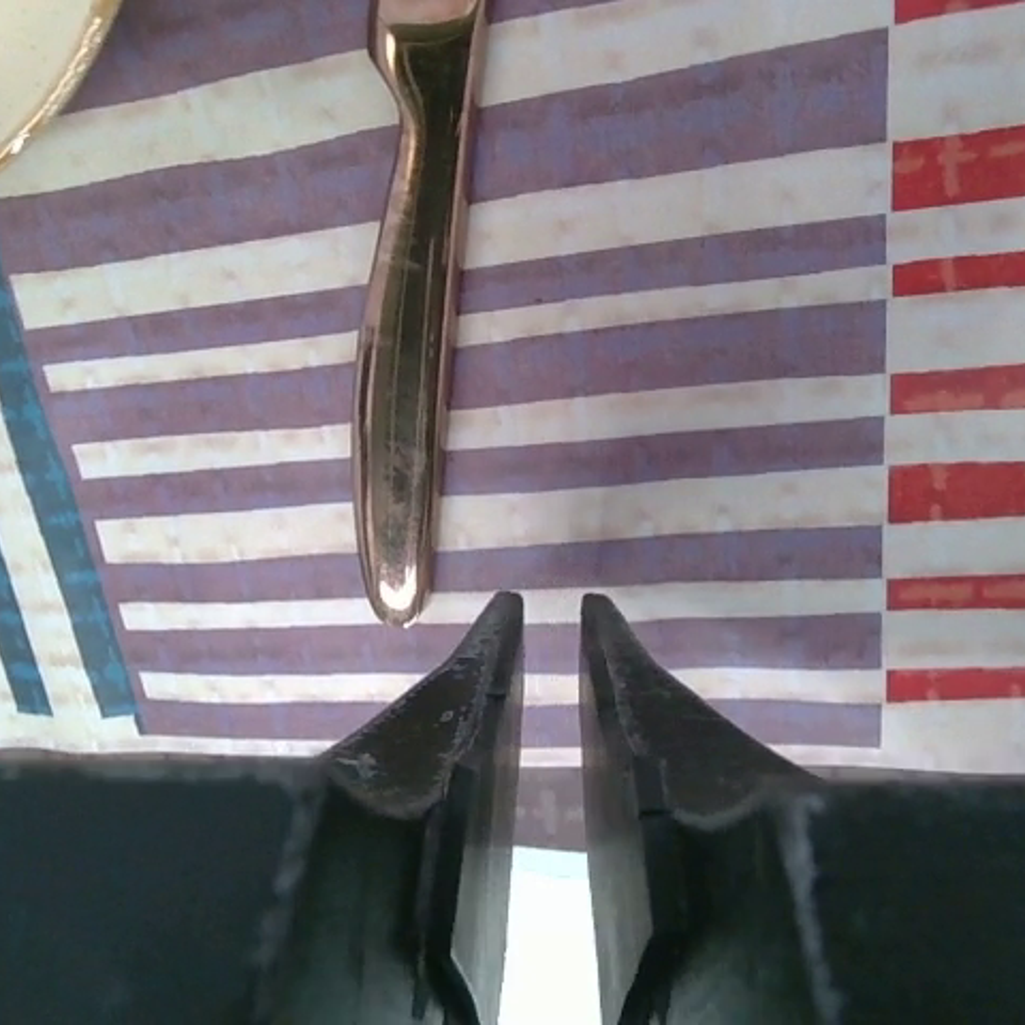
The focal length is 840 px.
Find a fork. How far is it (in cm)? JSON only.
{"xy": [421, 41], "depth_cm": 13.5}
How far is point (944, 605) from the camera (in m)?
0.15
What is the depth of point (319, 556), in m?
0.17
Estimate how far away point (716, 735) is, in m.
0.09
